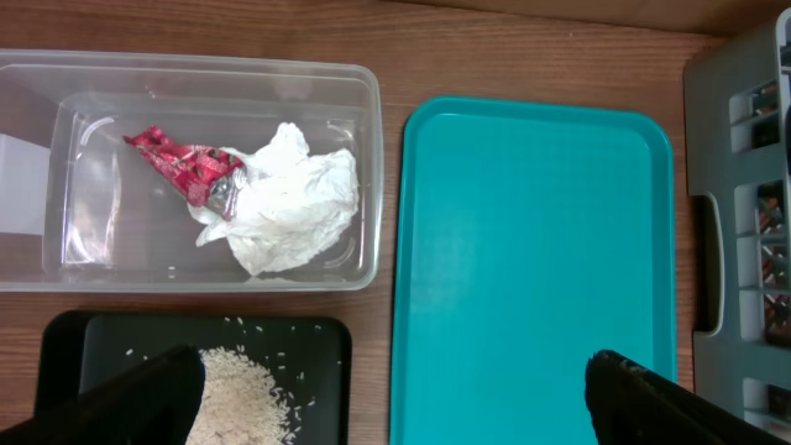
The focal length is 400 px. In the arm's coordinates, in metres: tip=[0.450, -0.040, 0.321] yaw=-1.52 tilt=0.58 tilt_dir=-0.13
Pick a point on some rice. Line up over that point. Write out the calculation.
Rice: at (242, 414)
Going straight down, the gripper lands at: (358, 291)
Offset right in the picture ≈ -0.109 m
Offset up in the picture ≈ -0.119 m
Picture right, in the arm's axes = (cos(yaw), sin(yaw)) = (cos(-1.52), sin(-1.52)) = (0.051, -0.999)
Picture up, in the arm's axes = (-sin(yaw), cos(yaw)) = (0.999, 0.051)
Move = offset right · picture right + offset up · picture up = -0.109 · (0.051, -0.999) + (-0.119) · (0.999, 0.051) = (-0.124, 0.103) m
Target = tip + move = (0.450, -0.040) + (-0.124, 0.103) = (0.326, 0.063) m
Distance to move = √((-0.124)² + 0.103²) = 0.161 m
Lined up before moving (within 0.02 m)? 0.161 ≥ 0.02, so no
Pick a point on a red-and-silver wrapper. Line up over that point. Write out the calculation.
Red-and-silver wrapper: at (195, 167)
Going straight down, the gripper lands at: (358, 291)
Offset right in the picture ≈ -0.150 m
Offset up in the picture ≈ 0.113 m
Picture right, in the arm's axes = (cos(yaw), sin(yaw)) = (cos(-1.52), sin(-1.52)) = (0.051, -0.999)
Picture up, in the arm's axes = (-sin(yaw), cos(yaw)) = (0.999, 0.051)
Move = offset right · picture right + offset up · picture up = -0.150 · (0.051, -0.999) + 0.113 · (0.999, 0.051) = (0.105, 0.156) m
Target = tip + move = (0.450, -0.040) + (0.105, 0.156) = (0.555, 0.116) m
Distance to move = √(0.105² + 0.156²) = 0.188 m
Lined up before moving (within 0.02 m)? 0.188 ≥ 0.02, so no
